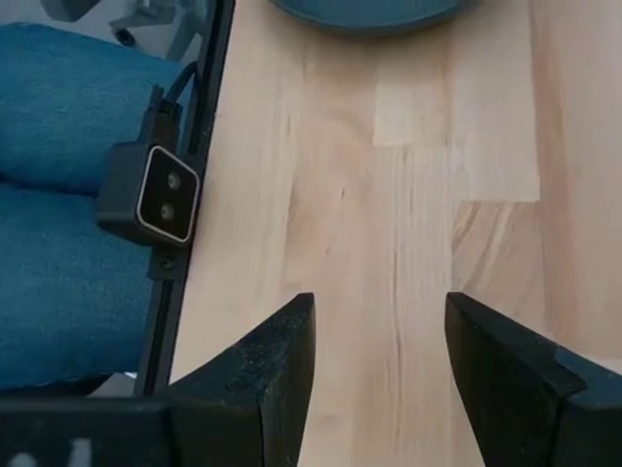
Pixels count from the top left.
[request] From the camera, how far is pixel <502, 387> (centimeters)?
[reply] about 7 cm
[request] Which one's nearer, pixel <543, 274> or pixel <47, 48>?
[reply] pixel <543, 274>
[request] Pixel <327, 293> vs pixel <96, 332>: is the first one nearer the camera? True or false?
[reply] true
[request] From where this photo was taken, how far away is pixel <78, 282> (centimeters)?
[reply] about 39 cm
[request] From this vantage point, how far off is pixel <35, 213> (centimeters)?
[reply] about 41 cm
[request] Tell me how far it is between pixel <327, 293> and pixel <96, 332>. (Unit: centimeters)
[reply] about 27 cm
